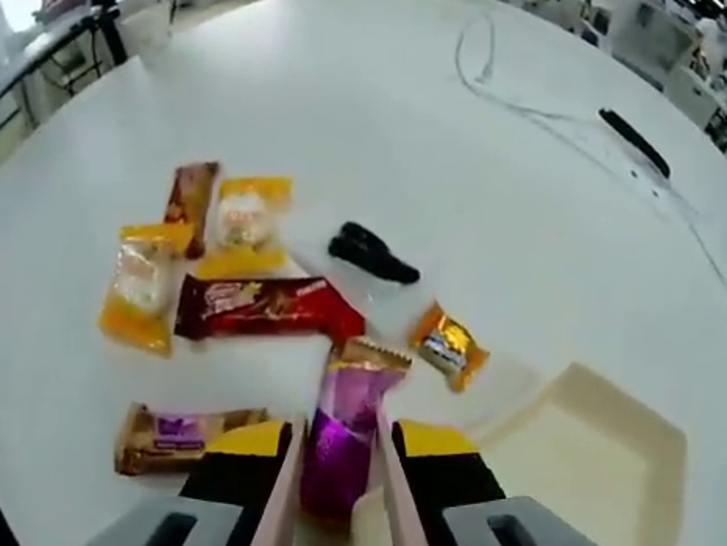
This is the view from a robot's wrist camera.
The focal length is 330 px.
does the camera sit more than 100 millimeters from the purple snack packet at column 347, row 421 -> Yes.
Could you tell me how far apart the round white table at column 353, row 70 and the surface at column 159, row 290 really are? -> 277 millimeters.
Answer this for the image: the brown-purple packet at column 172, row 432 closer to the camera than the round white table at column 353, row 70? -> Yes.
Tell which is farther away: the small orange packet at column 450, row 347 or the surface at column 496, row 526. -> The small orange packet at column 450, row 347.
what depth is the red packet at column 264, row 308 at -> 154 millimeters.
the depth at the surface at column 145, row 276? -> 153 millimeters.
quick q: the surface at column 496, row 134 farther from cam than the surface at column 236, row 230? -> Yes.
